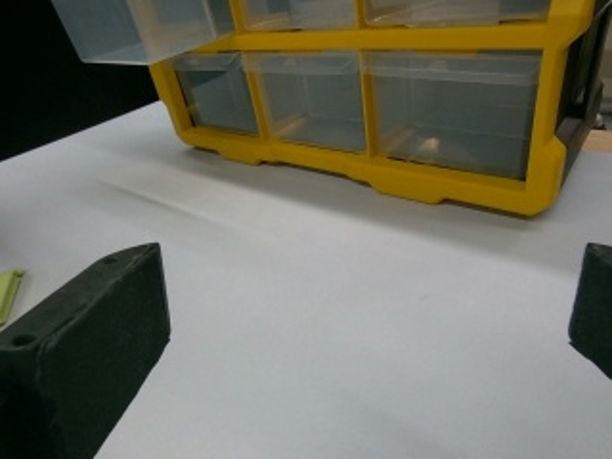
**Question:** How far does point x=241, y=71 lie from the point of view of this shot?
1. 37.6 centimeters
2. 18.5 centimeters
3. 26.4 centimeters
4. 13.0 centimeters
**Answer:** 1.

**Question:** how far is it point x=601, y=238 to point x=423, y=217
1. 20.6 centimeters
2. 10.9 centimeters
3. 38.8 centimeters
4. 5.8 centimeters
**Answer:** 2.

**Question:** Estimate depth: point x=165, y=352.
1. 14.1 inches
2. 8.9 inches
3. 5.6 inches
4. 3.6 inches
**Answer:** 2.

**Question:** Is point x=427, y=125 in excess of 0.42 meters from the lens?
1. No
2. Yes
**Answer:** 1.

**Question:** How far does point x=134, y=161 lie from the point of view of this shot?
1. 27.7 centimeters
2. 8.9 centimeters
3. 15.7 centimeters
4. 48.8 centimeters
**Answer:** 4.

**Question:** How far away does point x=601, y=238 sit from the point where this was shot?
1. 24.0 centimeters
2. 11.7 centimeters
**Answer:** 1.

